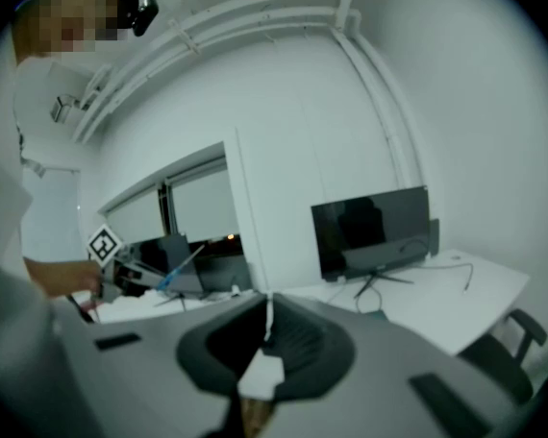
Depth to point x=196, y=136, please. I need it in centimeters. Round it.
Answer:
97
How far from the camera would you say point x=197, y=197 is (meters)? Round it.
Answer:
1.16
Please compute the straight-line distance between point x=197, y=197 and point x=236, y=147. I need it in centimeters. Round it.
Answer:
57
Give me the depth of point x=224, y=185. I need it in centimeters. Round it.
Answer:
112
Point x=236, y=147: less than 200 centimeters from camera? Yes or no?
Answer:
Yes.
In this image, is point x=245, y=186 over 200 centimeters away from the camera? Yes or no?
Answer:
No.
